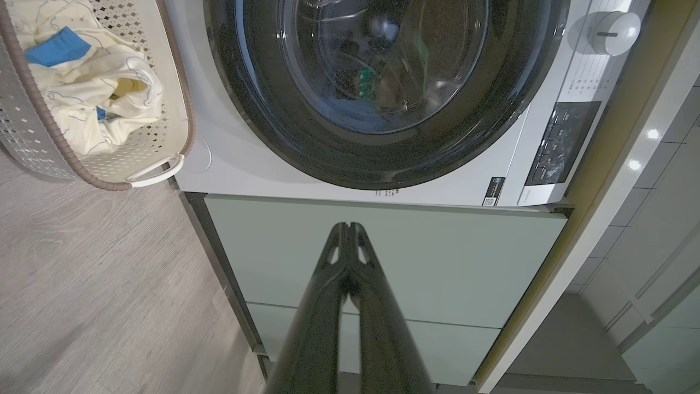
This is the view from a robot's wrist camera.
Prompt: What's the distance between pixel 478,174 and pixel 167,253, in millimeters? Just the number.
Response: 707

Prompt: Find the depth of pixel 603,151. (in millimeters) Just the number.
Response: 438

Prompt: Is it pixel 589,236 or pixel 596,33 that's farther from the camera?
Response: pixel 589,236

